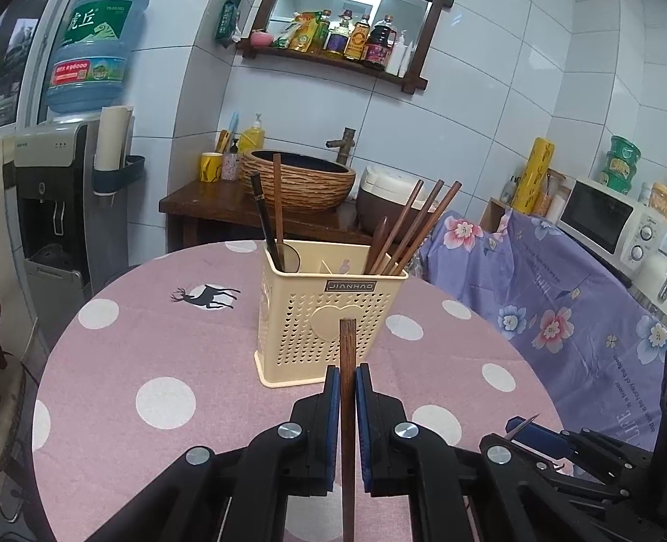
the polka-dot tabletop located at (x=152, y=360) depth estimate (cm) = 30
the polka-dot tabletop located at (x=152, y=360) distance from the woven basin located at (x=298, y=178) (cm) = 63
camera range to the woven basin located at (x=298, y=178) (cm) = 80
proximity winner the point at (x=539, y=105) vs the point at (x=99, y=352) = point at (x=99, y=352)
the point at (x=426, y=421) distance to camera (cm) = 32
